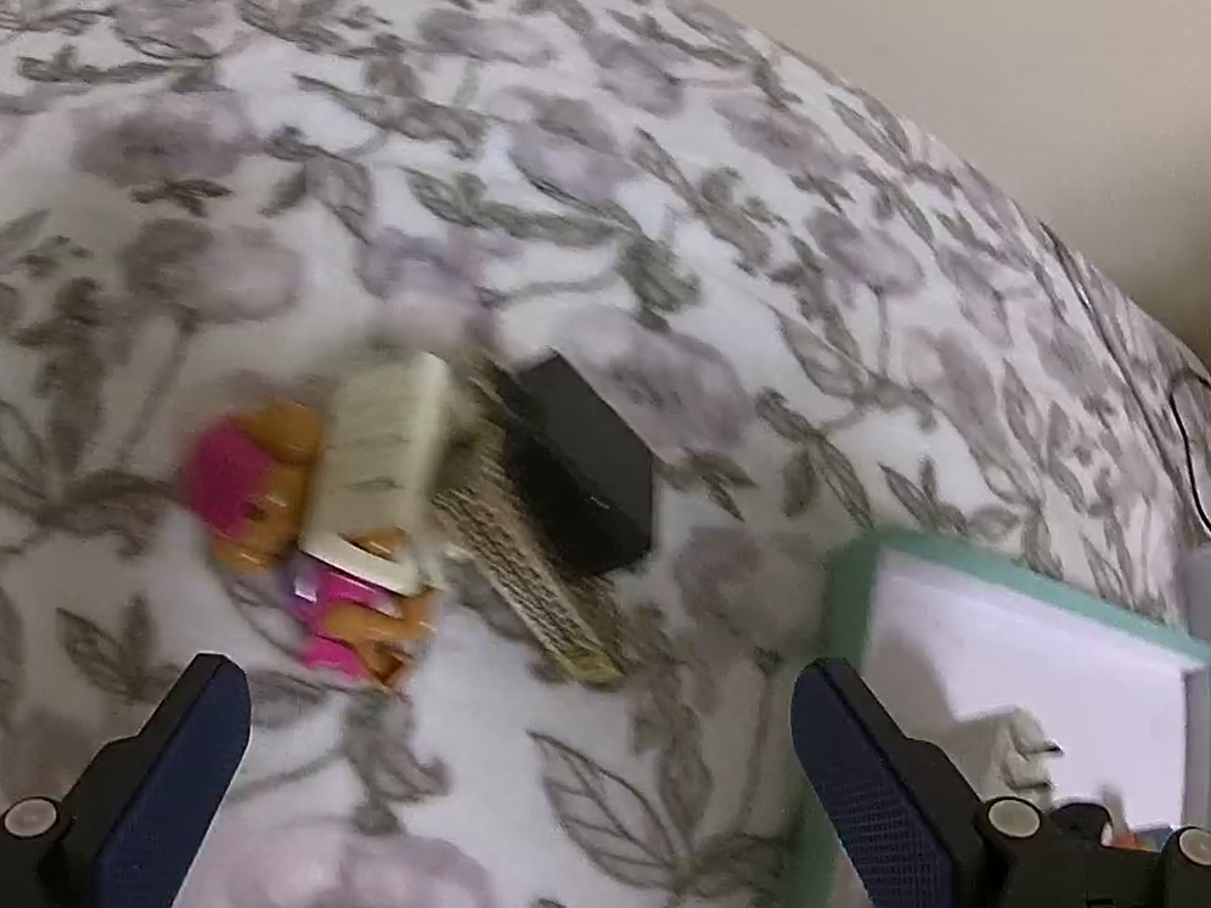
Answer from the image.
True or false: from the camera, it is false that the black block at 578,466 is right of the cream block at 381,454?
Answer:
false
Moving the pink-orange toy at 253,484 only sideways to close the gap with the gold studded bar at 527,587, does it go right or left?
Answer:
right
If I'm facing the camera, should I look to my right or left of the pink-orange toy at 253,484 to find the black block at 578,466?
Answer:
left
